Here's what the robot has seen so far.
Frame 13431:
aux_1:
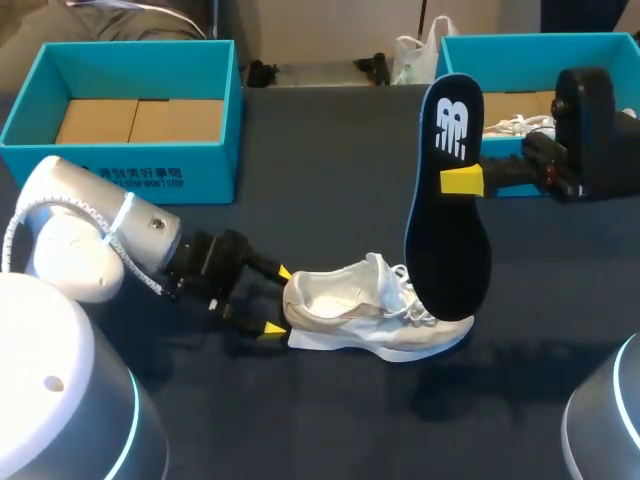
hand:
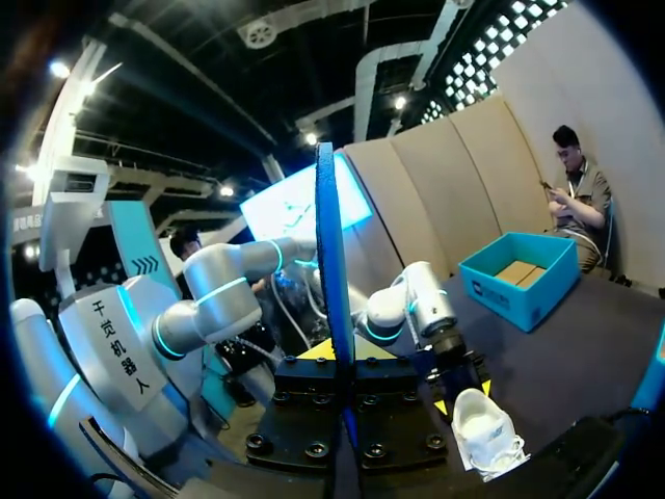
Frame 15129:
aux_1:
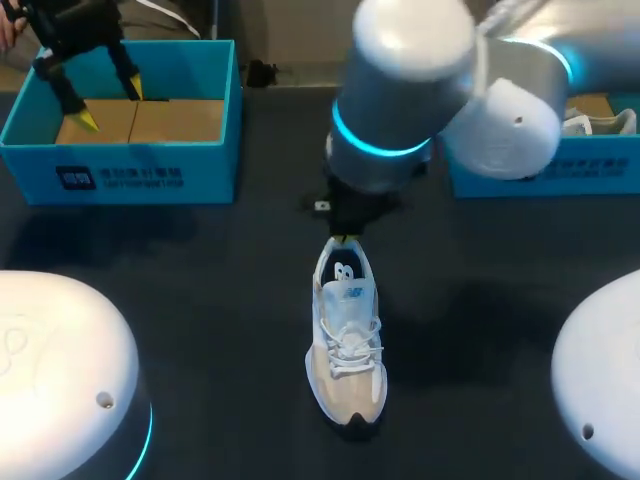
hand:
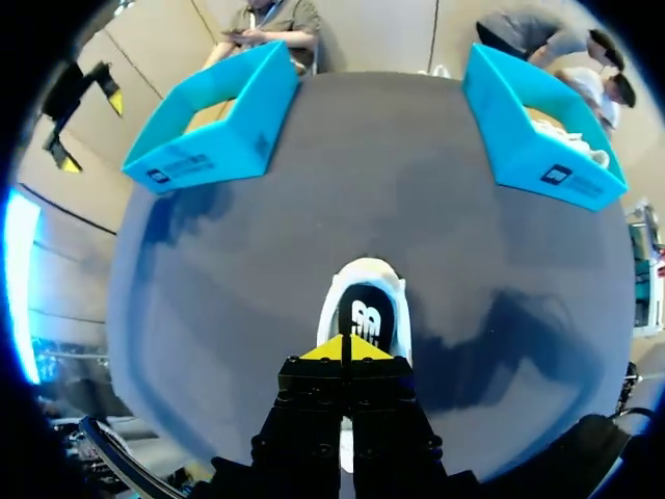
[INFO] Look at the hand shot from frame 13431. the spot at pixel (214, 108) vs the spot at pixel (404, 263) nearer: The spot at pixel (404, 263).
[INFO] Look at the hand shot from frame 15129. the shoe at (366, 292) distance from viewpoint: 0.6 feet.
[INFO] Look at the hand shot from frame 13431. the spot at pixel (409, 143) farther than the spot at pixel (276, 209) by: 1.1 feet.
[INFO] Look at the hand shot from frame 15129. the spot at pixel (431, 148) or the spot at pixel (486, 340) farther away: The spot at pixel (431, 148).
